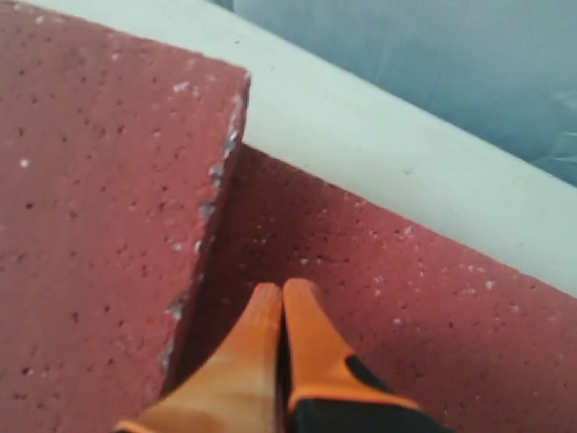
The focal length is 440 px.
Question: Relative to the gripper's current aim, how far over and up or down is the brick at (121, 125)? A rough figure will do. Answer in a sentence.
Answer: Move 2 in left and 2 in up.

